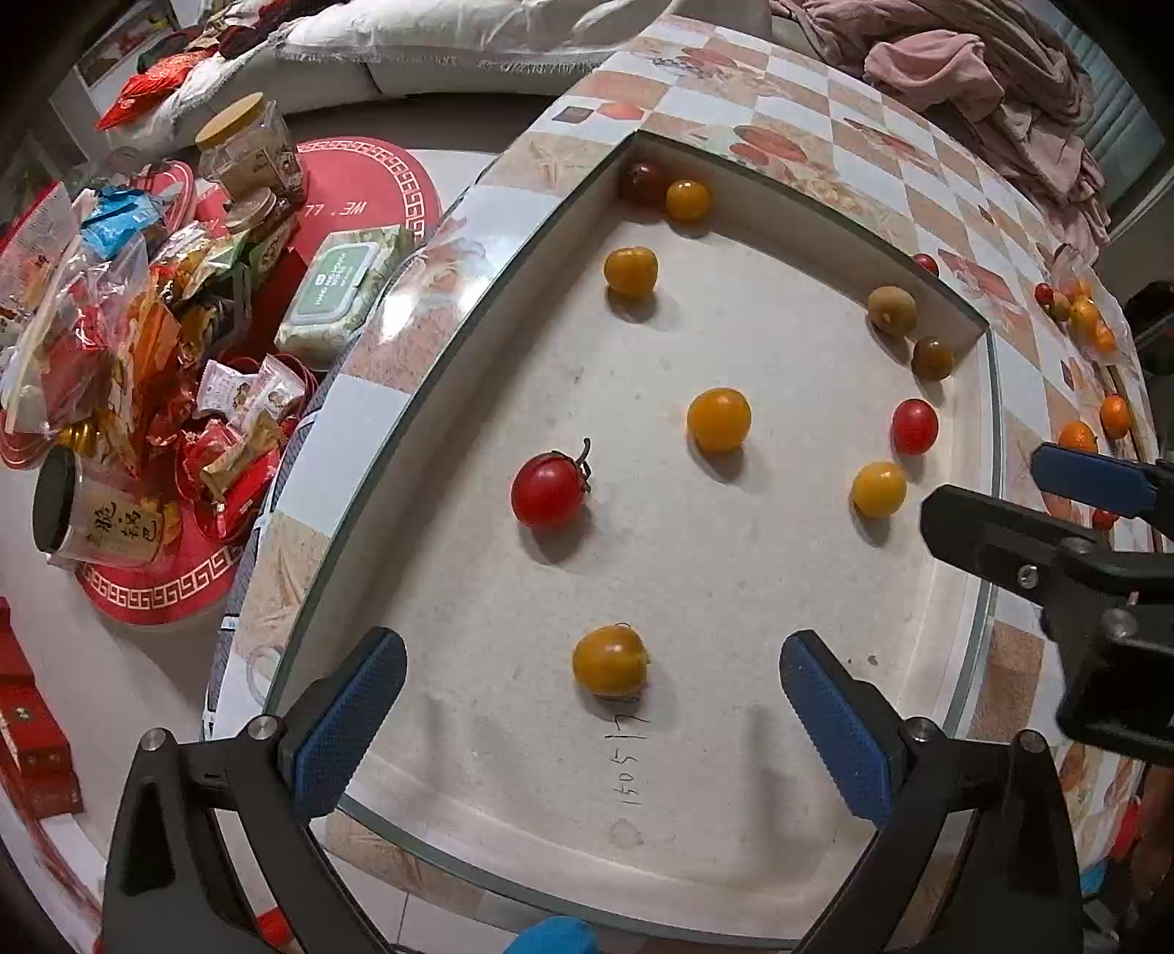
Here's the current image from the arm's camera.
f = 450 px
Give me the width of the yellow tomato, please. (Unit: mm) 22 mm.
Taking depth into account, what's the distance between the white tray at (734, 792) and the yellow tomato at (611, 661)? (Unit: mm) 71 mm.
From this vantage point, how far off is the white tray? (Unit: mm) 127 mm.
